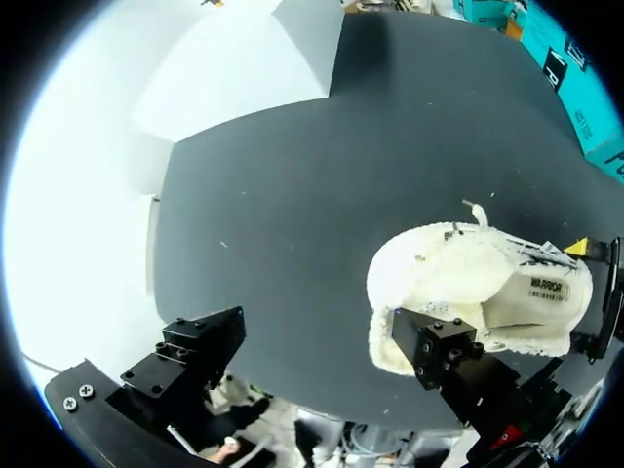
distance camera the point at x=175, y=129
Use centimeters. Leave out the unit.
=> 28.9
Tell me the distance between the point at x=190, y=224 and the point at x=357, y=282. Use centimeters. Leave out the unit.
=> 28.2
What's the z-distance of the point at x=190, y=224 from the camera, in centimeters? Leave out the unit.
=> 30.1
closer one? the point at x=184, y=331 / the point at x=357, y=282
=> point at x=184, y=331
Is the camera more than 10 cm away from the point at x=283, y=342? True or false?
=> true
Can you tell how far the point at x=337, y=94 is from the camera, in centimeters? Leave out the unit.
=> 21.3
